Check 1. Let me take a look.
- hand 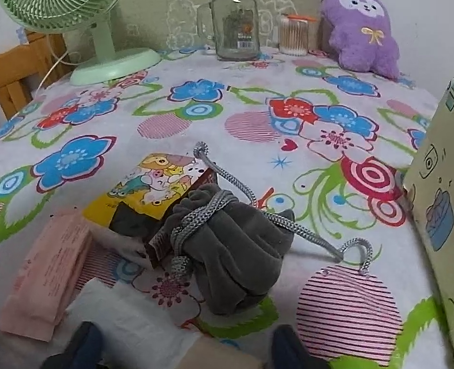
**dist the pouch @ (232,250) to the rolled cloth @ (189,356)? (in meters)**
0.05

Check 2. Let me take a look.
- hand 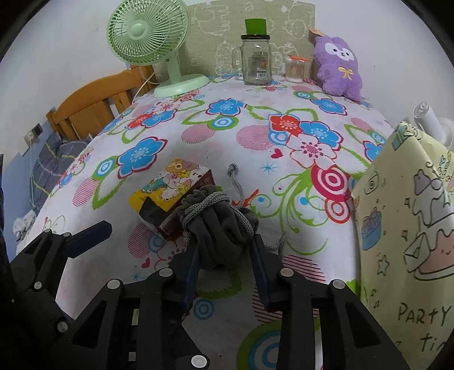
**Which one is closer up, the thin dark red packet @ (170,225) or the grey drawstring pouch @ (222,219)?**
grey drawstring pouch

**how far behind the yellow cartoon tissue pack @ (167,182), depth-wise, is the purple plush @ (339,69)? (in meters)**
0.13

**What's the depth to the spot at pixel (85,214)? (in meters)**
0.18

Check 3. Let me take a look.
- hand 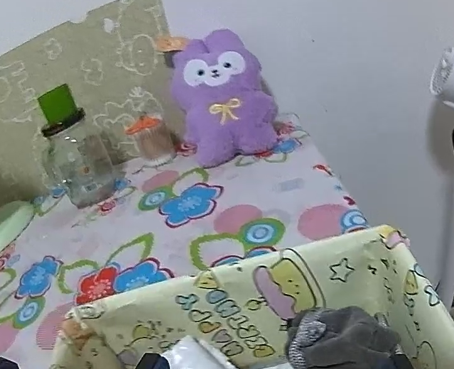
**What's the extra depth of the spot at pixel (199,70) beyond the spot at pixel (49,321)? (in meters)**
0.20

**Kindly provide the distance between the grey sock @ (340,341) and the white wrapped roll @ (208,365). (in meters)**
0.08

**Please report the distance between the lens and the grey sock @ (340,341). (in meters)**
0.16

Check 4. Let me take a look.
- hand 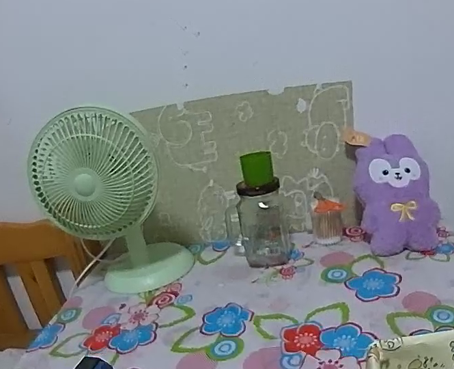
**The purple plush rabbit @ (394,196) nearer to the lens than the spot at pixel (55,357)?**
nope

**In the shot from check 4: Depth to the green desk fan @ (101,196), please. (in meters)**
0.61

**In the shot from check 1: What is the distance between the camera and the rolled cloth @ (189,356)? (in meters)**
0.10

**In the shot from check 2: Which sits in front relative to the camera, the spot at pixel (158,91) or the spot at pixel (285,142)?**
spot at pixel (285,142)

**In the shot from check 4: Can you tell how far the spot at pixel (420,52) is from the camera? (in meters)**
0.70

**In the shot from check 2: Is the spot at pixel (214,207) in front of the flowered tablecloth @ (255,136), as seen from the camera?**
yep

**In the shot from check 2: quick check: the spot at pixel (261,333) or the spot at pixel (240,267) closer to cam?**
spot at pixel (261,333)

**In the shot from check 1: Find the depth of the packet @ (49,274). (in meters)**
0.14

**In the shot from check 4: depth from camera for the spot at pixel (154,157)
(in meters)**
0.63

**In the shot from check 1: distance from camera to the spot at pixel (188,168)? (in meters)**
0.18

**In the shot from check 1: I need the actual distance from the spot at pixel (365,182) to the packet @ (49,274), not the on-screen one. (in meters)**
0.22

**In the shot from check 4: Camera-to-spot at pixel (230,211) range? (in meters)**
0.84

